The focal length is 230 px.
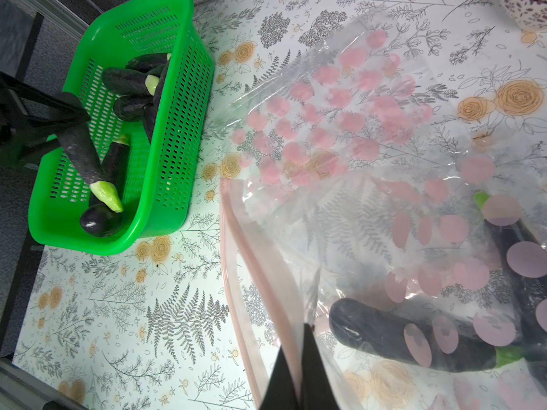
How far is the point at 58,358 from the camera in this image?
0.45 meters

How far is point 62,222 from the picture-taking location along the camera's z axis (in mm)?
399

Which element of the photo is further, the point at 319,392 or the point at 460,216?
the point at 460,216

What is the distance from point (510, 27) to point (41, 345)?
2.810 ft

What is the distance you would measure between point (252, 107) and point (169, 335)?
1.142 feet

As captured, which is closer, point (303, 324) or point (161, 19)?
point (303, 324)

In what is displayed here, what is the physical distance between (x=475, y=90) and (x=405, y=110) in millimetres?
72

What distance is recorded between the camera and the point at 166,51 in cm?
46.0

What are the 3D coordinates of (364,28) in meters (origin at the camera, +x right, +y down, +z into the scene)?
(0.132, -0.235, 0.318)

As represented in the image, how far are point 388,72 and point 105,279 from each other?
1.810ft

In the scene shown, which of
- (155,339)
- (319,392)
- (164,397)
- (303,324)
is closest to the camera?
(319,392)

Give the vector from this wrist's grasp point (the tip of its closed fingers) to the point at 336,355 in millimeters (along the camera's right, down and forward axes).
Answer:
(60, 101, 149)

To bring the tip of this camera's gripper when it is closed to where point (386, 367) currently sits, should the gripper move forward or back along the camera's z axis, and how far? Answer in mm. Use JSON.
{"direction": "forward", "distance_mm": 126}

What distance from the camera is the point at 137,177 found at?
46.0cm

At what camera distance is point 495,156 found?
0.716 feet

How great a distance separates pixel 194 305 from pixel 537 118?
18.13 inches

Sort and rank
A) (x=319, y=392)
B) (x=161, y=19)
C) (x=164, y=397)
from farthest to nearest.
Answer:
(x=161, y=19) → (x=164, y=397) → (x=319, y=392)

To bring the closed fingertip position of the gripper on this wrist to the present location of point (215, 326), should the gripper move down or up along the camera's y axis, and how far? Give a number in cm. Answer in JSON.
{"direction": "down", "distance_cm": 10.4}

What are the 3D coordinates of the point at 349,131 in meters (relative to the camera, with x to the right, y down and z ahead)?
(0.102, -0.091, 0.295)

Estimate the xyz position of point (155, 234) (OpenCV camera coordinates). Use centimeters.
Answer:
(-16.6, 4.0, 34.7)

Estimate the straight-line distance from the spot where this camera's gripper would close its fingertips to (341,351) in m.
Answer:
0.19

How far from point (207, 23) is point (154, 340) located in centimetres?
54.0

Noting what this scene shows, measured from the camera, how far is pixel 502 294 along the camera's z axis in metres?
0.18

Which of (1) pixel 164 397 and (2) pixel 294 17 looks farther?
(2) pixel 294 17

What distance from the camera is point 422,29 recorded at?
281 mm

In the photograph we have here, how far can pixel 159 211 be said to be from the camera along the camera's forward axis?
1.064 ft

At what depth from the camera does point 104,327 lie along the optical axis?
0.41 meters
